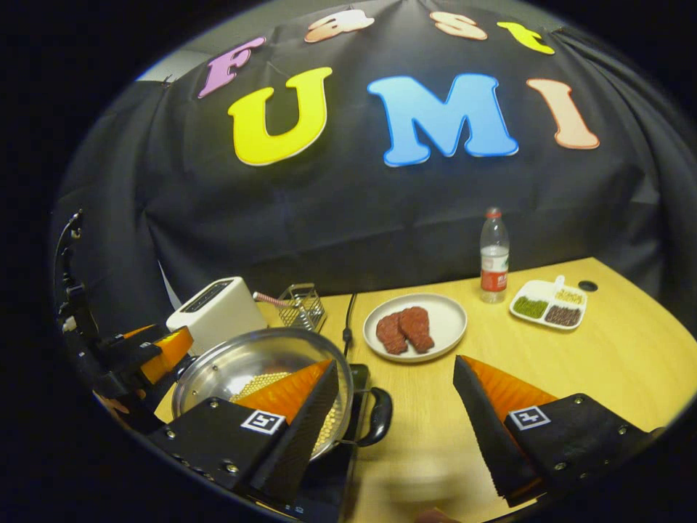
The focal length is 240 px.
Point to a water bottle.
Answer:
(494, 253)

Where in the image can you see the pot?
[230, 367]

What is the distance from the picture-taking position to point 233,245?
69.6 cm

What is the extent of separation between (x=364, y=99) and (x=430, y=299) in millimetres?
584

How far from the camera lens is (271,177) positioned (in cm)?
58.7

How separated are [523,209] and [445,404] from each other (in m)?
0.53

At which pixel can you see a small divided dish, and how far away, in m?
(550,306), 0.325 m

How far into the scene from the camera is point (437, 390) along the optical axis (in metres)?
0.28

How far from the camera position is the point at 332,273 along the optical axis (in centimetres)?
65.5

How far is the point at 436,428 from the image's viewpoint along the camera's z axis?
0.21 meters

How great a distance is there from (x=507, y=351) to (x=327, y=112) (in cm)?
71.4

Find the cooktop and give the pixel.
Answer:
(332, 472)

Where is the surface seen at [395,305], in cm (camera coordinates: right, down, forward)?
(10.1, 11.0, 49.7)

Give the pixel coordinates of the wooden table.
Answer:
[615, 364]

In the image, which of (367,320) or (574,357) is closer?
(574,357)

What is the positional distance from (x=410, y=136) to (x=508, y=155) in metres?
0.25

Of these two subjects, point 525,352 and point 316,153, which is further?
point 316,153

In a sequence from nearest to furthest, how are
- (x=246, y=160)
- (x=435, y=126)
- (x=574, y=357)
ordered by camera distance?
1. (x=574, y=357)
2. (x=435, y=126)
3. (x=246, y=160)

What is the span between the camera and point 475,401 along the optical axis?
82mm

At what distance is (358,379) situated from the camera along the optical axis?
28.7 centimetres

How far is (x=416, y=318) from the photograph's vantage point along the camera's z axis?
42.6 cm

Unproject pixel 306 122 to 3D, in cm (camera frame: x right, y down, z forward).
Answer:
(-12.3, -39.1, 48.6)
